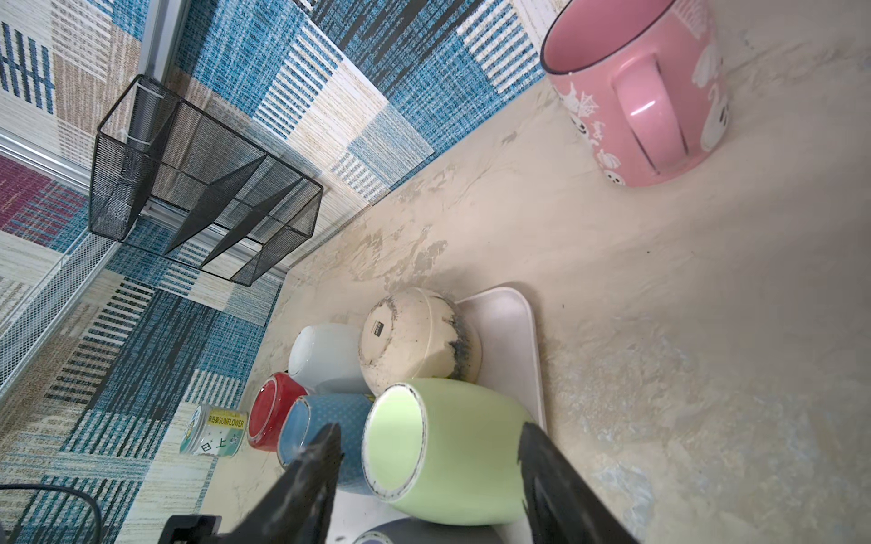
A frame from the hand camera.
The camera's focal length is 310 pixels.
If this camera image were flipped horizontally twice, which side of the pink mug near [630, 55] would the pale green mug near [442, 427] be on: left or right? Left
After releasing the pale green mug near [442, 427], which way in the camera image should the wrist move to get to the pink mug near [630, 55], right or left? Right
